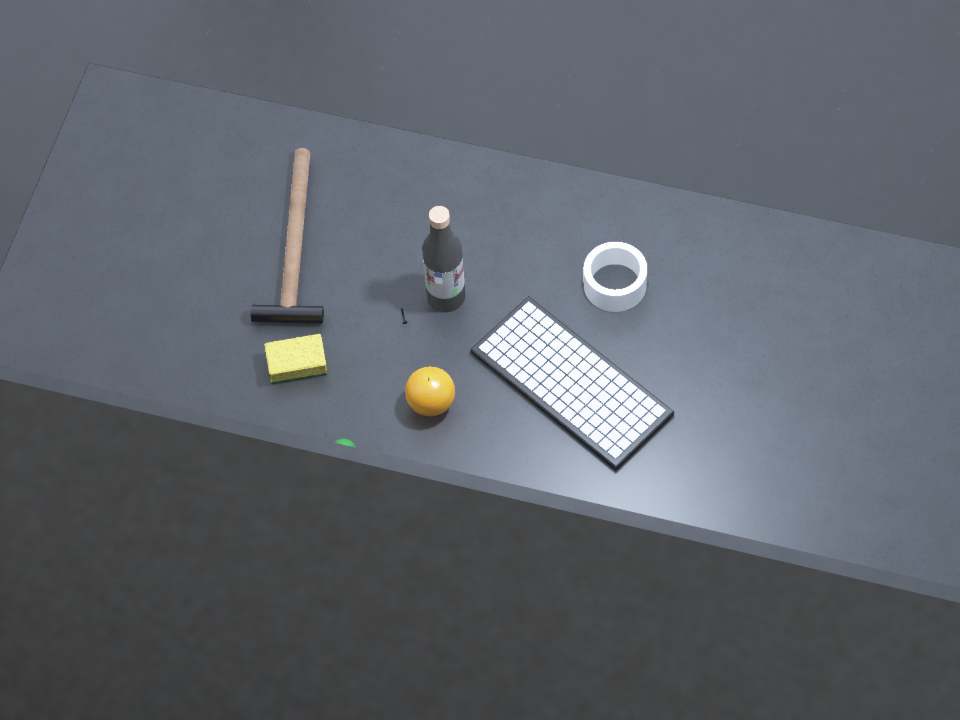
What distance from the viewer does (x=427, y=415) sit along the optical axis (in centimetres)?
415.8

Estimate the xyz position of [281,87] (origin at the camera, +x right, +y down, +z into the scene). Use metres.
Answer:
(-0.401, -0.551, 5.595)

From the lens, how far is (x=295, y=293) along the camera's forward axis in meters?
4.278

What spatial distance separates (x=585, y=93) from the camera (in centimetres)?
556.2

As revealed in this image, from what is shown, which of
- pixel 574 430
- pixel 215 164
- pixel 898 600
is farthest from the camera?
pixel 215 164

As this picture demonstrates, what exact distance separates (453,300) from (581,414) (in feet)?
0.904

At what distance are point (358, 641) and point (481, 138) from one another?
5.601ft

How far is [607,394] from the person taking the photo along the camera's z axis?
4173 millimetres

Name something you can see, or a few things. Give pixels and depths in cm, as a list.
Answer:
- keyboard (572,383): 418.5 cm

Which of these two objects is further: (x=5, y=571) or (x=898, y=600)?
(x=5, y=571)

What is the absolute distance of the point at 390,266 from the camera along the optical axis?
4320mm

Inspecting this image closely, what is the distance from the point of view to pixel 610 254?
4.282 meters

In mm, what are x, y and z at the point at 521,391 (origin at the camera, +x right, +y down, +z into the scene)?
(63, 48, 4188)

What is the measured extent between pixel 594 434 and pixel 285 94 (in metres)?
1.682

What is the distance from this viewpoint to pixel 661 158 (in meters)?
5.477

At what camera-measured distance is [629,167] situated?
5469mm

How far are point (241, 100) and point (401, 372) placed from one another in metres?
0.578

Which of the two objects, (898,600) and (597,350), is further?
(597,350)
